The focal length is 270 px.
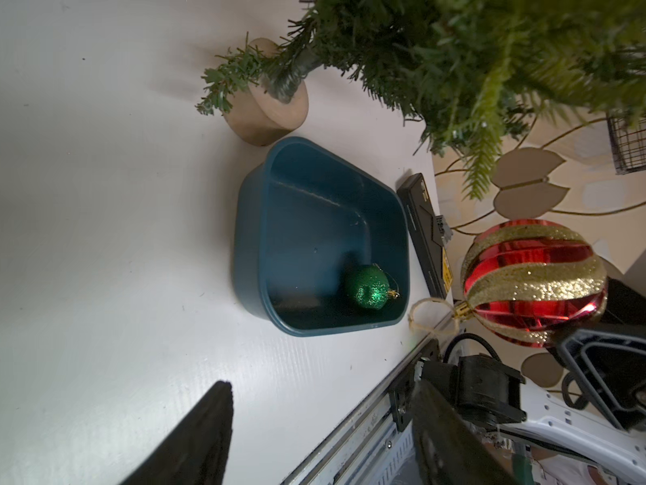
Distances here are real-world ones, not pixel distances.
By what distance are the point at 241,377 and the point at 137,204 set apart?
0.531ft

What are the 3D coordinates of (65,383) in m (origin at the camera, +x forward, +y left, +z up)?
(0.165, 0.157, -0.080)

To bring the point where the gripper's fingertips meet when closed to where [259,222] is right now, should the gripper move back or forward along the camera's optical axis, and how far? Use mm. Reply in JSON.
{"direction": "forward", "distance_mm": 109}

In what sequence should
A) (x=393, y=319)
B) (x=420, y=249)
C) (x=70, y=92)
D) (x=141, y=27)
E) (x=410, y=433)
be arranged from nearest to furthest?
(x=70, y=92) < (x=141, y=27) < (x=393, y=319) < (x=410, y=433) < (x=420, y=249)

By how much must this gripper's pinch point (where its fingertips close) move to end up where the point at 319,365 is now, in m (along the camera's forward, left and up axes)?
(0.224, 0.005, -0.085)

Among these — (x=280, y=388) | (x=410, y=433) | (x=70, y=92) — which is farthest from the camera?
(x=410, y=433)

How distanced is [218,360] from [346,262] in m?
0.20

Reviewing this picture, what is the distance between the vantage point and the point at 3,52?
15.9 cm

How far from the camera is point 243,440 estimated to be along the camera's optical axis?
0.796 ft

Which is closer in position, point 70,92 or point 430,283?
point 70,92

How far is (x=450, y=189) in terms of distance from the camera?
2.332ft

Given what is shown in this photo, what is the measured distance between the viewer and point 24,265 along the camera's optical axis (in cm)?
15.7

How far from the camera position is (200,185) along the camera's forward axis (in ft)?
0.78

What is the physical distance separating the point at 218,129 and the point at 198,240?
0.10 meters

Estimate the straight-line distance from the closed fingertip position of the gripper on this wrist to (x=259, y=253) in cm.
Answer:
12.1

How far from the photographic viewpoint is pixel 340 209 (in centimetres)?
37.7

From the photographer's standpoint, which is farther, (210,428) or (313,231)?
(313,231)

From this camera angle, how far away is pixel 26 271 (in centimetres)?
15.7

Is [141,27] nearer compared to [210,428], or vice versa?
[210,428]

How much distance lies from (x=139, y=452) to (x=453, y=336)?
63.6 centimetres

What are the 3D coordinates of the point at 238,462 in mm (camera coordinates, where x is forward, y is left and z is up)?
(237, 74, -181)

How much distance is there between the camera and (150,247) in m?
0.20

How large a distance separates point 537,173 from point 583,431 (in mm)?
462

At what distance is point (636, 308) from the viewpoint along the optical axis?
19.2cm

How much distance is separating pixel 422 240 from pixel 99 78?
50.0cm

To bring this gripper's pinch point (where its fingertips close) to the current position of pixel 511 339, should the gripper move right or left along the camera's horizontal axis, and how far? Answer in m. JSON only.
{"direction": "right", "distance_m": 0.119}

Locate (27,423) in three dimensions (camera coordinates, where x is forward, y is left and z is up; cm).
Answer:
(15.2, 16.7, -9.5)
